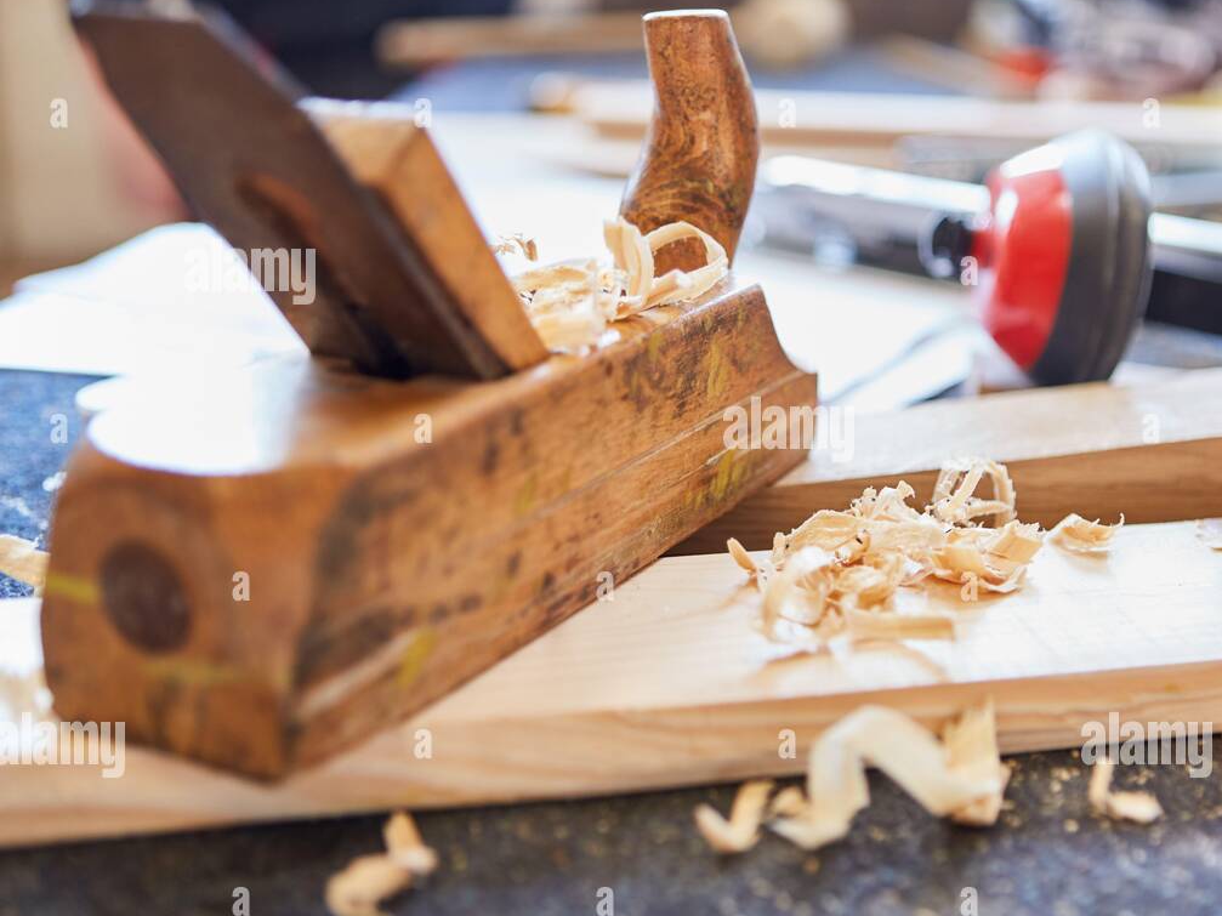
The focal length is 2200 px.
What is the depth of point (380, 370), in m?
0.587
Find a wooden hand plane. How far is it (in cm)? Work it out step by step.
Location: (390, 414)
Opposite edges: (87, 716), (737, 53)
Apparent size = √((737 − 87)² + (716 − 53)²) = 928 px
Physical size ≈ 23.4 cm
Distance = focal length × physical size / apparent size = 2200 × 23.4 / 928 = 55.5 cm
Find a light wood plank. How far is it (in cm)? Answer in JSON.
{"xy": [1062, 456], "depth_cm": 70.7}
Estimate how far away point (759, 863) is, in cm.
55.8
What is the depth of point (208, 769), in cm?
54.8
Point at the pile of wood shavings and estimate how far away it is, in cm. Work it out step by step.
Location: (893, 557)
Opposite edges: (763, 601), (1035, 525)
Apparent size = √((1035 − 763)² + (601 − 525)²) = 282 px
Physical size ≈ 8.1 cm
Distance = focal length × physical size / apparent size = 2200 × 8.1 / 282 = 63.2 cm
